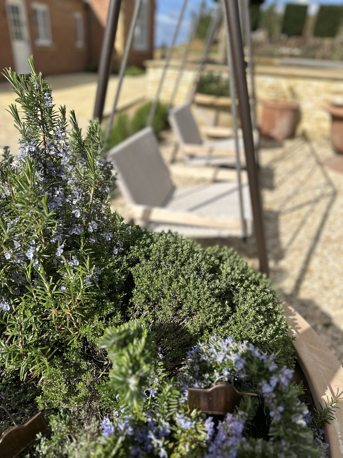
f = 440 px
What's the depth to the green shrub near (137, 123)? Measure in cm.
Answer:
Maybe 451.9 cm.
